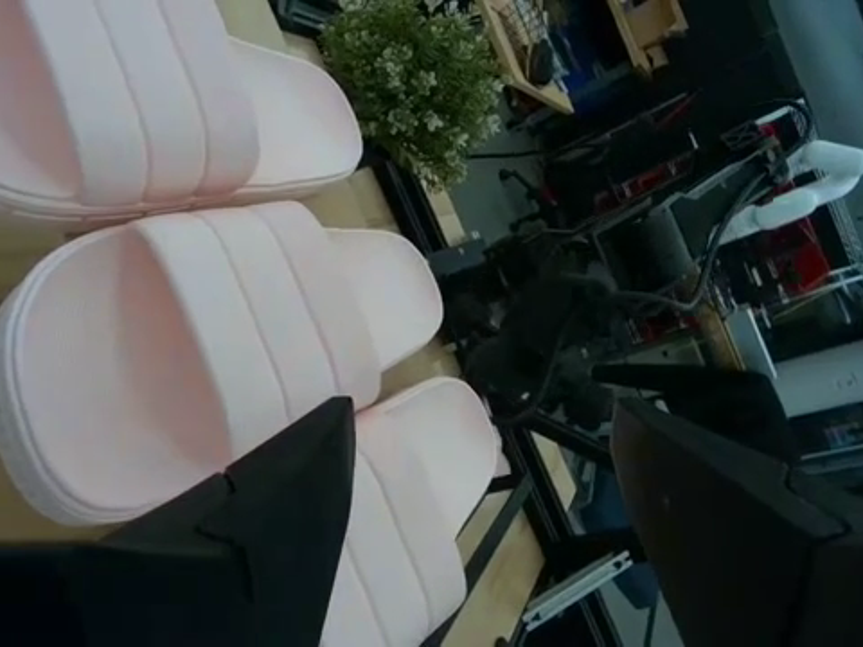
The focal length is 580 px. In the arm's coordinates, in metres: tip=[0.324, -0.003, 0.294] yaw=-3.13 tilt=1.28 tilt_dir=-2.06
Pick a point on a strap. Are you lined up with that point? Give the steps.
Strap: pixel (137, 53)
Spot straight below the gripper: (80, 546)
Error right in the image ≈ -0.058 m (as if seen from straight overhead; perspective puts the point's pixel right of the landing spot)
Error up in the image ≈ 0.151 m
Image right, in the arm's axes = (cos(yaw), sin(yaw)) = (cos(-3.13), sin(-3.13)) = (-1.000, -0.012)
Image up, in the arm's axes = (-sin(yaw), cos(yaw)) = (0.012, -1.000)
Move = error right * image right + error up * image up = -0.058 * (-1.000, -0.012) + 0.151 * (0.012, -1.000) = (0.060, -0.150) m
Target = tip + move = (0.324, -0.003) + (0.060, -0.150) = (0.384, -0.153) m
Distance to move = sqrt(0.060^2 + (-0.150)^2) = 0.162 m
Lined up (within 0.02 m)? 0.162 >= 0.02, so no
